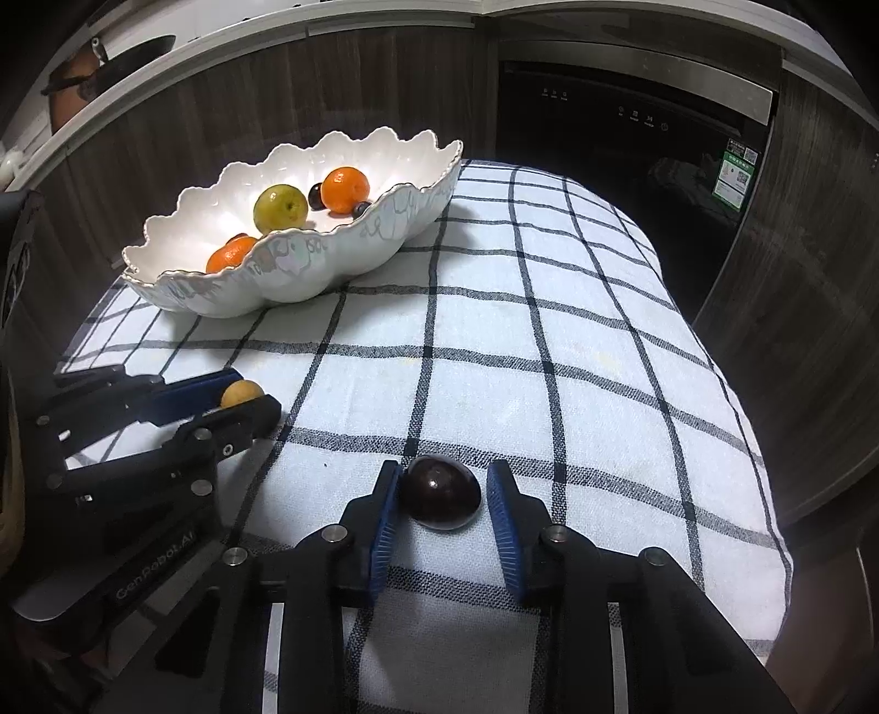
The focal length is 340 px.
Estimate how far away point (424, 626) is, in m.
0.093
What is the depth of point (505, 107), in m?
0.565
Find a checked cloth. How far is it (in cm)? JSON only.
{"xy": [523, 333], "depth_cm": 17.8}
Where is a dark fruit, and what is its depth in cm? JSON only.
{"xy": [440, 494], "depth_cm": 10.6}
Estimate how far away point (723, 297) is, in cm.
32.5
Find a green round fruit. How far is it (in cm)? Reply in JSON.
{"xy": [282, 206], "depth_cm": 22.4}
